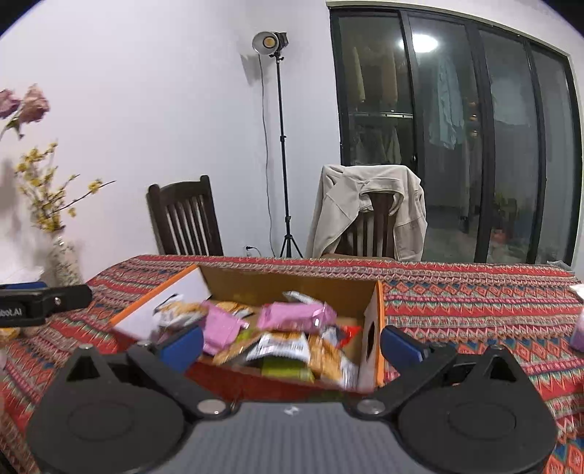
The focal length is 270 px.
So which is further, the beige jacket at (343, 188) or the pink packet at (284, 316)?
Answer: the beige jacket
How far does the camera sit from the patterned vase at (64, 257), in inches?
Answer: ~16.9 in
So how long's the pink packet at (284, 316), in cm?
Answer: ~8.8 cm
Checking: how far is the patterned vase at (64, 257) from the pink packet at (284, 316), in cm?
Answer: ~50.8 cm
